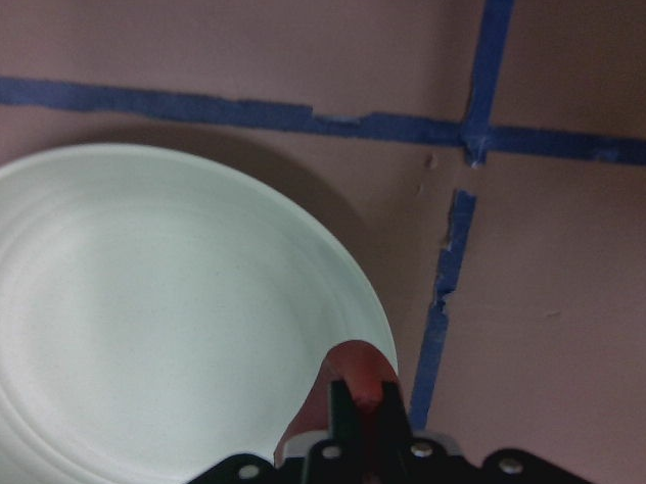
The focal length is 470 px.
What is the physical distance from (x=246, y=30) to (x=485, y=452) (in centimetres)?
22.7

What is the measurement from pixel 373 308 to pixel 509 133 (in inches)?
3.46

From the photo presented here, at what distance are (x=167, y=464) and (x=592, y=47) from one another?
0.264 metres

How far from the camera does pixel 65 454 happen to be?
0.231 meters

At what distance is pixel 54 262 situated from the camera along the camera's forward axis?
0.660ft

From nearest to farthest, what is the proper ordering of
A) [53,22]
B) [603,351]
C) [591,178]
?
[53,22] < [591,178] < [603,351]

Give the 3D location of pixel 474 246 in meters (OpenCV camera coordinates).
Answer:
(0.065, 0.002, 0.202)

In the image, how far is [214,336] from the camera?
0.213 meters

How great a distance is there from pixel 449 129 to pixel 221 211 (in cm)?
9.5

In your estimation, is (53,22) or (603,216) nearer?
(53,22)

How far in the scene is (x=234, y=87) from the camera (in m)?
0.178

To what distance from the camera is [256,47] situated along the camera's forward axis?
0.173 meters

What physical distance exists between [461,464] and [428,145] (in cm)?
11.8

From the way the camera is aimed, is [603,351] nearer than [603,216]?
No

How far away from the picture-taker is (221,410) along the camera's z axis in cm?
22.7

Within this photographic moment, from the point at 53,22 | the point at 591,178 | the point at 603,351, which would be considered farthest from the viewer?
the point at 603,351

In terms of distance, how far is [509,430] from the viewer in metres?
0.237

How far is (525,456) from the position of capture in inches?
4.21

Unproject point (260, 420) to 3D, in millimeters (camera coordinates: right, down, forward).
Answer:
(-30, 86, 229)

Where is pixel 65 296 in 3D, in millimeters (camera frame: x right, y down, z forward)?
(-112, 24, 207)

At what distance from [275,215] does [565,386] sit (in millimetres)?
163

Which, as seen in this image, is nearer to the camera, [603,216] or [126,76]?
[126,76]

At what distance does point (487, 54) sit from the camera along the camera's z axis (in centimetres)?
17.5
